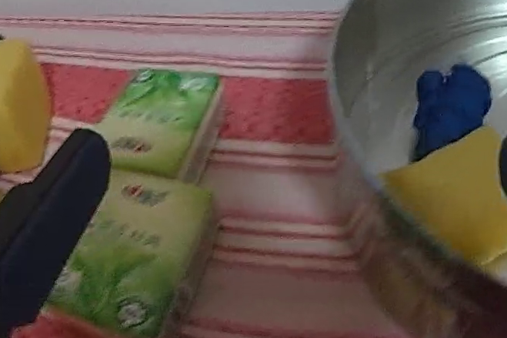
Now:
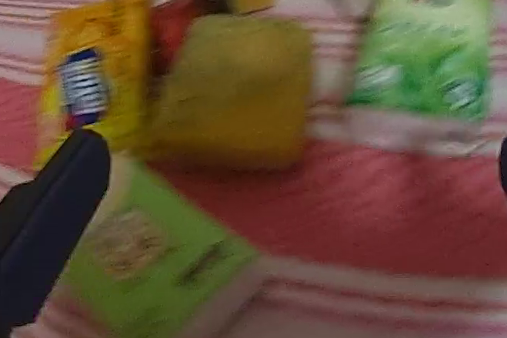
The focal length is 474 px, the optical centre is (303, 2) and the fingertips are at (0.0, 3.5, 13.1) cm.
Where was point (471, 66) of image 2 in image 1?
[152, 283]
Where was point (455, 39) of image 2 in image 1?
[147, 248]
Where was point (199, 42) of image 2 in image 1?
out of view
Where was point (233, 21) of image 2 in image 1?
out of view
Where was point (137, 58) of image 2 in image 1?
out of view
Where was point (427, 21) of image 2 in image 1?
[127, 222]
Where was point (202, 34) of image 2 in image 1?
out of view
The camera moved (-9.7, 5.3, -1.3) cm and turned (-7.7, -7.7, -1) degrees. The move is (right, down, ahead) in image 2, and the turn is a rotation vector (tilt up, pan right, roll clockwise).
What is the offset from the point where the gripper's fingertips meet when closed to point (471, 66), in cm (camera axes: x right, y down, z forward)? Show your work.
In image 1: (152, 283)
Lens distortion: too large to triangulate
Depth ~ 17.0 cm
Right of the camera ~ 6.4 cm
Down from the camera ~ 2.4 cm
Offset = (right, down, depth) - fingertips = (6.4, 2.4, 17.0) - (0.0, 3.5, 13.1) = (6.4, -1.1, 3.9) cm
Would the fingertips close on that exact spot? no
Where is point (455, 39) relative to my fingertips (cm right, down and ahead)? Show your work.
In image 1: (147, 248)
Lens distortion: too large to triangulate
Depth ~ 18.1 cm
Right of the camera ~ 6.0 cm
Down from the camera ~ 1.5 cm
Offset = (right, down, depth) - fingertips = (6.0, 1.5, 18.1) - (0.0, 3.5, 13.1) = (6.0, -2.0, 5.0) cm
Would the fingertips close on that exact spot? no
